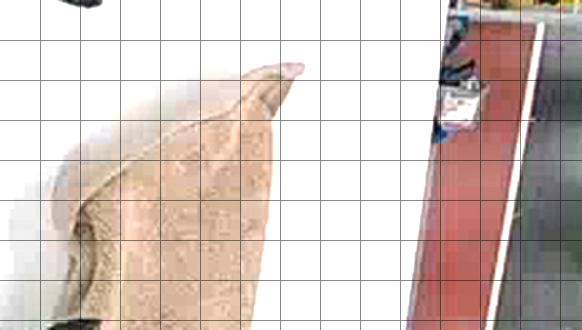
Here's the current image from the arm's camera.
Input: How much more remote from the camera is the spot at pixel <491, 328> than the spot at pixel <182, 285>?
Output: Something like 275.5 centimetres.
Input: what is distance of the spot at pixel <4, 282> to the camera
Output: Approximately 27.4 centimetres.
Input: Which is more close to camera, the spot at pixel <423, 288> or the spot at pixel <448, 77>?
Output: The nearer one is the spot at pixel <448, 77>.
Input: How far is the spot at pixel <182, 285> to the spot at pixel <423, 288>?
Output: About 218.3 centimetres.
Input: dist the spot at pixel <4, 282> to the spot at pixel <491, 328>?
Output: It's about 319.0 centimetres.
